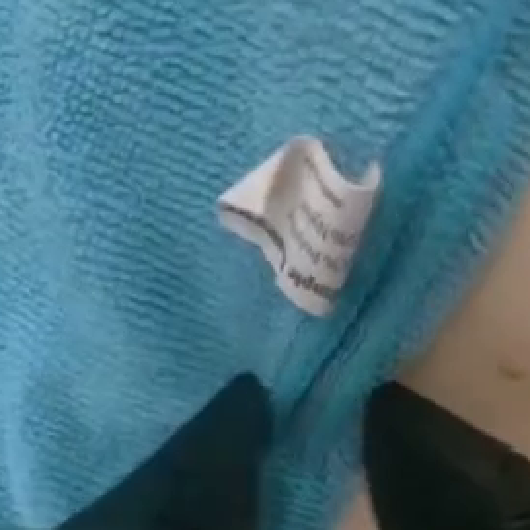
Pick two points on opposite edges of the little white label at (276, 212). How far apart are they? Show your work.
True size ≈ 2.1 cm
Edges: (225, 192), (357, 244)
Size in pixels = sqrt((357 - 225)^2 + (244 - 192)^2) = 142 px
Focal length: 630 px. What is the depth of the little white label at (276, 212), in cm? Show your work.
Distance = focal length * true size / size in pixels = 630 * 2.1 / 142 = 9.3 cm
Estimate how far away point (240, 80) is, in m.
0.094
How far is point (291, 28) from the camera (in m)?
0.090
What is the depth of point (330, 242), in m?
0.090
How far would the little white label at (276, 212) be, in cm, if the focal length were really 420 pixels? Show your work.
Distance = focal length * true size / size in pixels = 420 * 2.1 / 142 = 6.2 cm
